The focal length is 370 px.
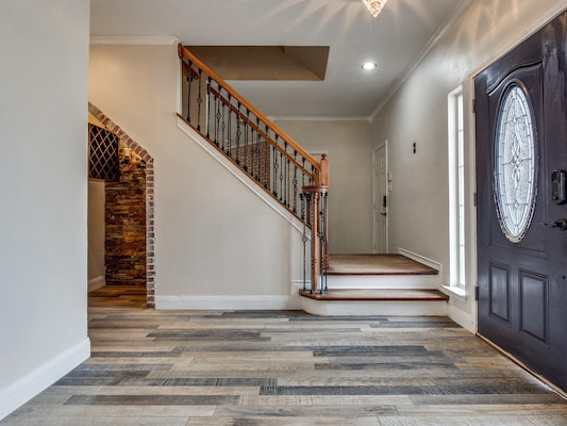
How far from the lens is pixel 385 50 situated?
4.08 meters

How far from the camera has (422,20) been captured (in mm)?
3414

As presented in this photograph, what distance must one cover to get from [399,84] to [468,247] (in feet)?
9.62

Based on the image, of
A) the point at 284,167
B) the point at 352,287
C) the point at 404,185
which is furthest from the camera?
the point at 284,167

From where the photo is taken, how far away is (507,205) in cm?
250

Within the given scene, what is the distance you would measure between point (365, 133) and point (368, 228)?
1826 mm

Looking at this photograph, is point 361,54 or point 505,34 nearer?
point 505,34

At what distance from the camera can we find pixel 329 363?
250 centimetres

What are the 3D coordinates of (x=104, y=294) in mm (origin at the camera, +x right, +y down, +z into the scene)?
(-2214, 1011, 4717)

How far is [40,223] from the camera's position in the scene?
7.38ft

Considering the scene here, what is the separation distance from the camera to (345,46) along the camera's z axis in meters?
3.97

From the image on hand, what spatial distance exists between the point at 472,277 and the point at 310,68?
3.42m

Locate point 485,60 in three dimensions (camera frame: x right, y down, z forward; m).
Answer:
(1.56, -1.18, 2.76)

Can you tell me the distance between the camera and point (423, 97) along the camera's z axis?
4.16m

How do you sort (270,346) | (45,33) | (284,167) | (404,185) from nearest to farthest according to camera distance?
(45,33) → (270,346) → (404,185) → (284,167)

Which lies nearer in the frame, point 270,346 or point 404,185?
point 270,346

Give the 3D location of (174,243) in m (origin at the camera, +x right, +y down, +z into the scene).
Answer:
(-1.15, 0.32, 3.98)

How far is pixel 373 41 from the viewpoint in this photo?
12.6 ft

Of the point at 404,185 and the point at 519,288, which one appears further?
the point at 404,185

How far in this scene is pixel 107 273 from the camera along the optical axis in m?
5.29

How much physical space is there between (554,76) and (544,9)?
0.45 meters

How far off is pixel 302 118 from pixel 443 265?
427 centimetres

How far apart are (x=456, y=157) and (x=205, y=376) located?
2841 mm
